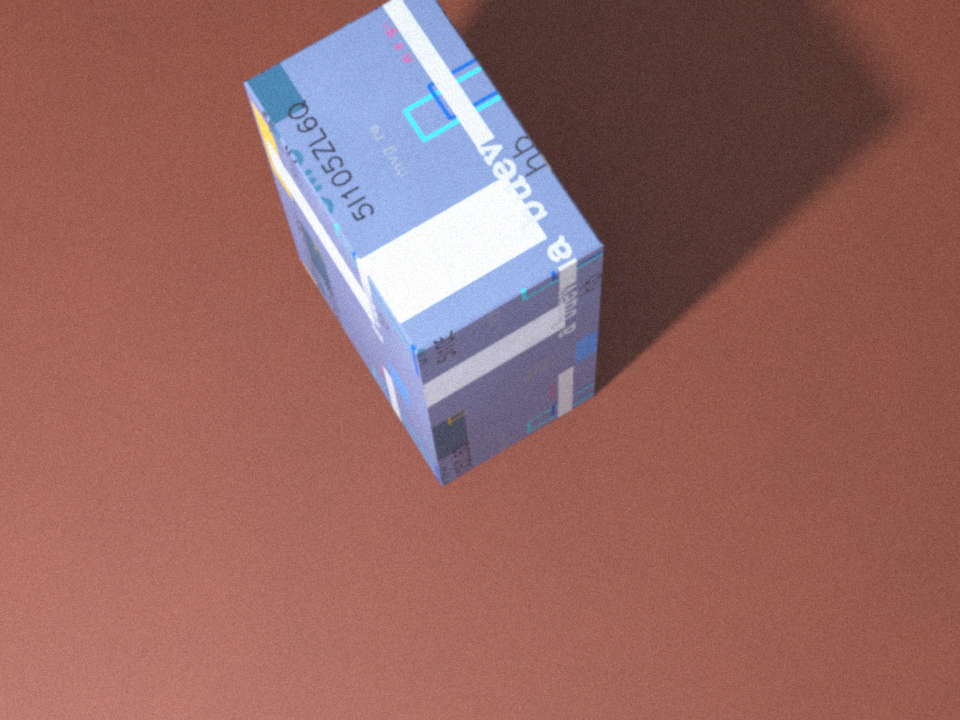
(1) Based on this photo, what's the distance between the box at (434, 231) and pixel (595, 198)?
A: 179 millimeters
B: 86 millimeters
C: 124 millimeters
D: 60 millimeters
Solution: A
(2) Please report the distance between the lens and the box at (434, 231).
A: 620 millimeters
B: 414 millimeters
C: 929 millimeters
D: 276 millimeters
Solution: A
(3) For the log: distance between pixel (19, 613) and pixel (732, 210)?
A: 615 millimeters
B: 2509 millimeters
C: 304 millimeters
D: 1242 millimeters
Solution: C
(4) Range to pixel (19, 613)?
A: 385 millimeters
B: 744 millimeters
Solution: B
(5) Quick one: depth of pixel (595, 198)?
A: 788 millimeters
B: 1712 millimeters
Solution: A
(6) From where the camera sits, does pixel (380, 85) lie nearer than pixel (575, 185)?
A: Yes
B: No
Solution: A
(7) Pixel (380, 85) from pixel (575, 185), distance?
A: 56 millimeters
B: 169 millimeters
C: 81 millimeters
D: 117 millimeters
Solution: B
